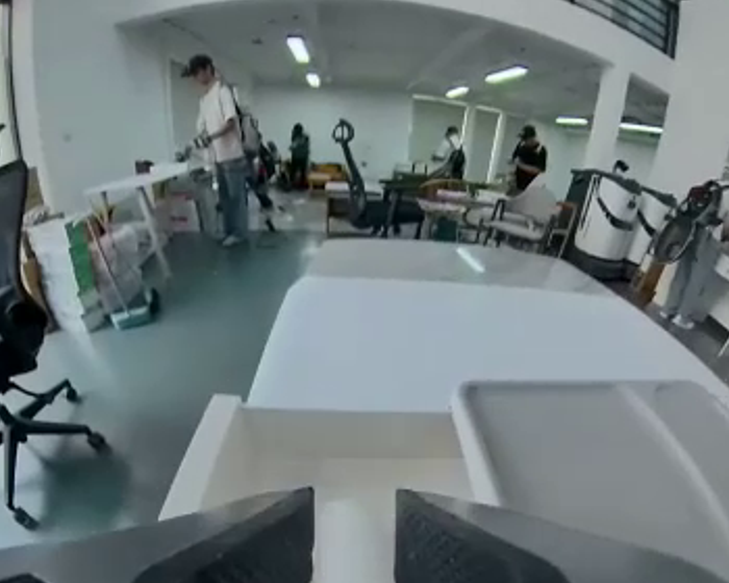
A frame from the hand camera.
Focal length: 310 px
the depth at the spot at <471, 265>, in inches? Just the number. 25.5
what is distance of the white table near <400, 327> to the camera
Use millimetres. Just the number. 396
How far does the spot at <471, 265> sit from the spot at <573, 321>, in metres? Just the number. 0.245
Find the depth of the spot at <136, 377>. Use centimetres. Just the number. 123.1
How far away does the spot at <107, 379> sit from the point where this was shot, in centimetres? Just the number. 119.2
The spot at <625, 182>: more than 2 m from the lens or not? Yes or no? Yes
